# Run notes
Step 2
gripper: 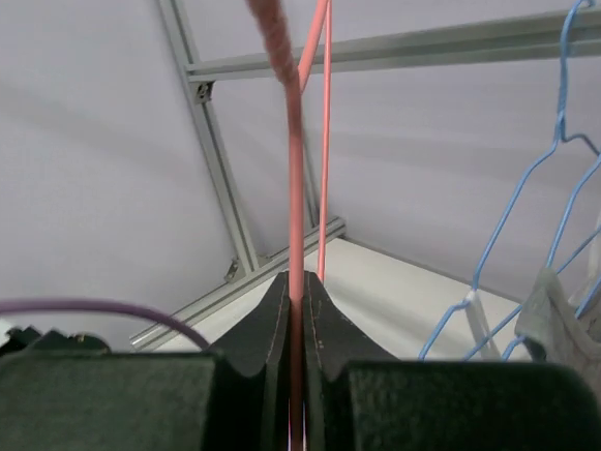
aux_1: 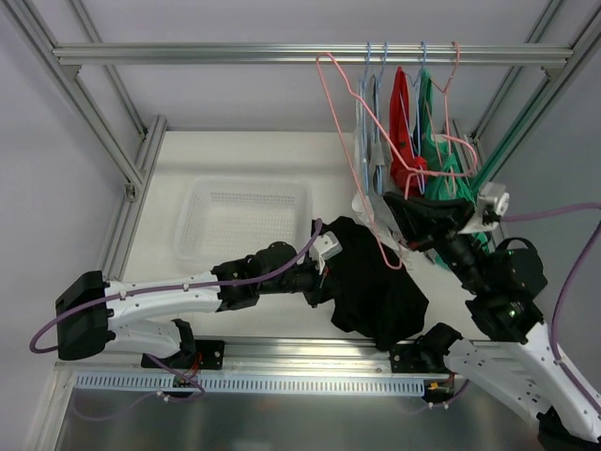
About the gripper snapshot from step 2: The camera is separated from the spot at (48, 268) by 28.9 inches.
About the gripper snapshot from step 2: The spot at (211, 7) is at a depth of 31.8 inches.
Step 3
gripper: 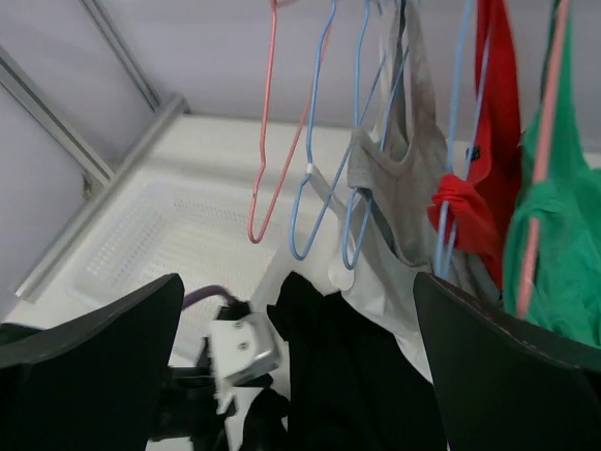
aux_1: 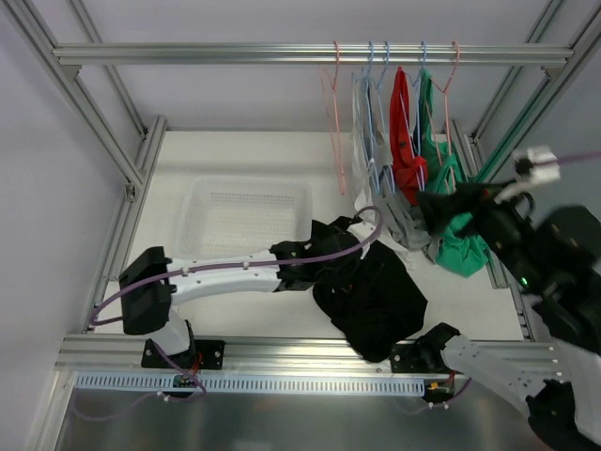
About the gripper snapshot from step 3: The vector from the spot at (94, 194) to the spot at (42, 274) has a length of 7.8 inches.
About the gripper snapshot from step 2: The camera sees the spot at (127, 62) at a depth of 28.7 inches.
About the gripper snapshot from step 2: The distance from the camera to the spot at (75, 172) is 28.5 inches.
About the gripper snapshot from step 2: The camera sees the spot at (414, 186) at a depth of 33.8 inches.
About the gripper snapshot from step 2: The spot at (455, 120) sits 28.5 inches from the camera.
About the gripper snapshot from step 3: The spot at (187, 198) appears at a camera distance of 29.6 inches.
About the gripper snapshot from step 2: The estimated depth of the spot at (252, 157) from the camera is 38.9 inches.
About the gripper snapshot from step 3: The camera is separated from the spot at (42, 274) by 31.7 inches.
